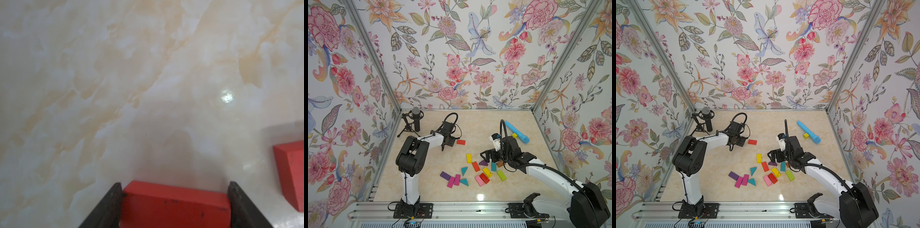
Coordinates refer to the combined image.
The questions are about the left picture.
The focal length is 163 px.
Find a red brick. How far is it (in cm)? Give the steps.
Pixel: (172, 217)
Endpoints: (121, 213), (230, 223)
Span in pixels = sqrt((230 - 121)^2 + (223 - 213)^2) = 109 px
Real span ≈ 5.8 cm
Distance = focal length * real span / span in pixels = 163 * 5.8 / 109 = 8.7 cm
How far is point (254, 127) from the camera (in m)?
0.099
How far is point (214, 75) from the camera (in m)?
0.104
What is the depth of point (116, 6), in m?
0.116
